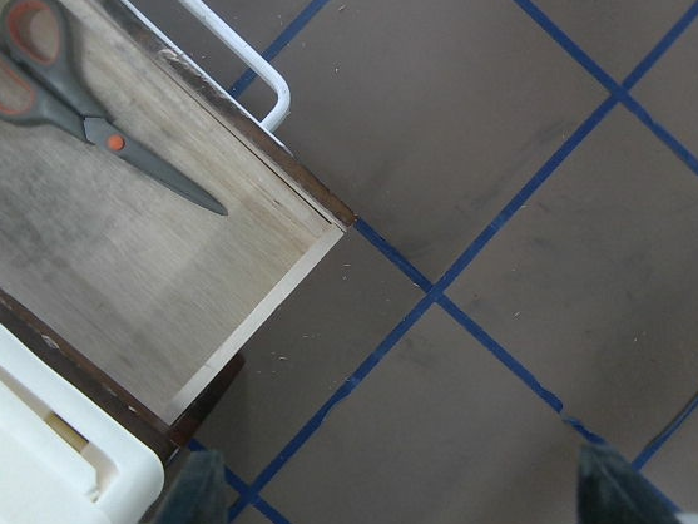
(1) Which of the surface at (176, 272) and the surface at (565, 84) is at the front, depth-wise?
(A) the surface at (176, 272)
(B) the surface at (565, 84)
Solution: (A) the surface at (176, 272)
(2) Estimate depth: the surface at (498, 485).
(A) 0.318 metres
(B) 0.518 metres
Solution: (B) 0.518 metres
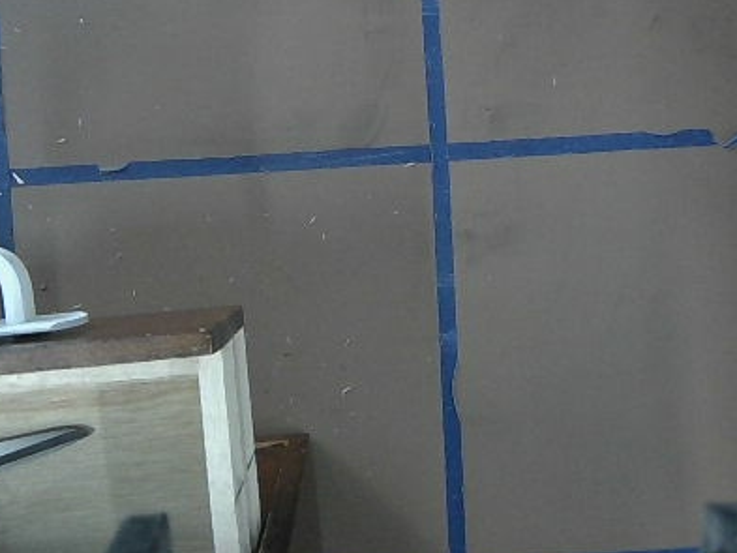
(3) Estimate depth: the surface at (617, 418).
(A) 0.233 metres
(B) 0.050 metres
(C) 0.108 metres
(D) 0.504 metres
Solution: (D) 0.504 metres
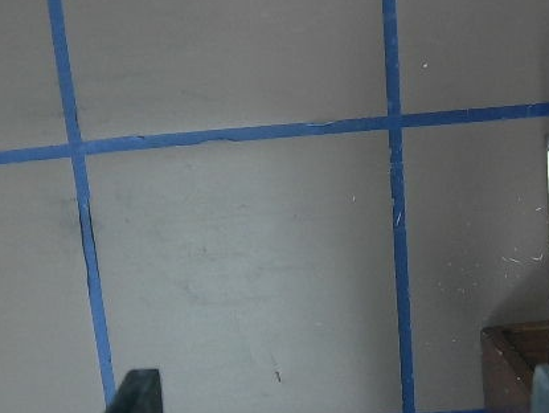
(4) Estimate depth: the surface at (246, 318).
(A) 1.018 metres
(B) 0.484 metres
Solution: (B) 0.484 metres
